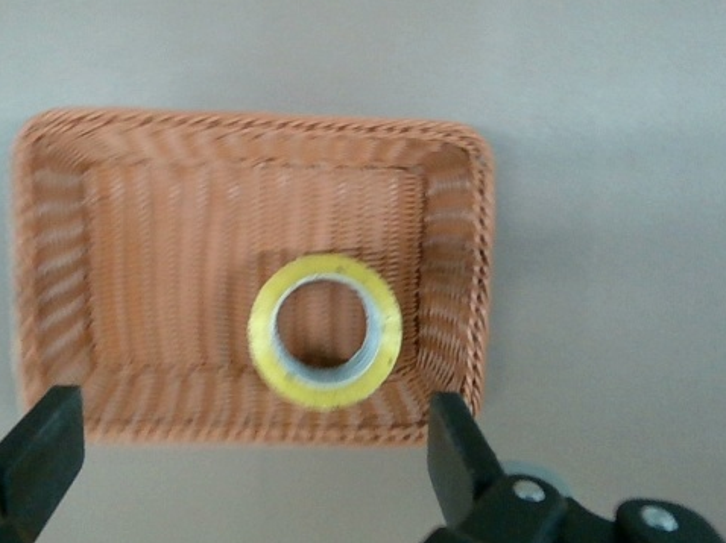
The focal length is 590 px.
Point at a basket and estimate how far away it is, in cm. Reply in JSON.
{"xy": [55, 287], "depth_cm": 44.4}
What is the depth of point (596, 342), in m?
0.513
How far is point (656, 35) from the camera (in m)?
0.489
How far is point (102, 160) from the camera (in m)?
0.463
